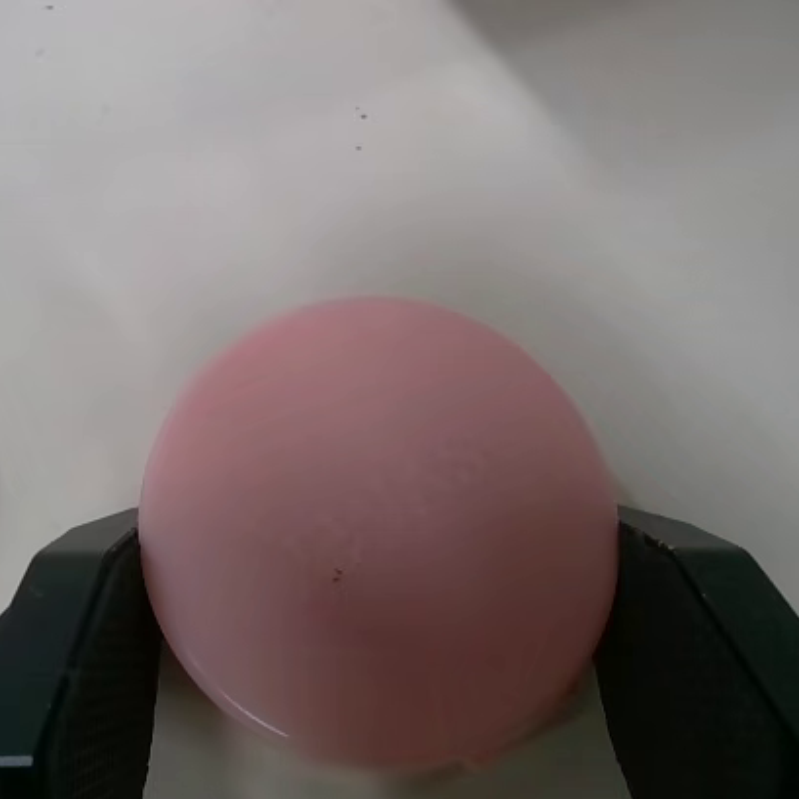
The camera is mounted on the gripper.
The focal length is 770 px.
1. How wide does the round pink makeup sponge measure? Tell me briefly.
In reality, the round pink makeup sponge is 0.054 meters wide.
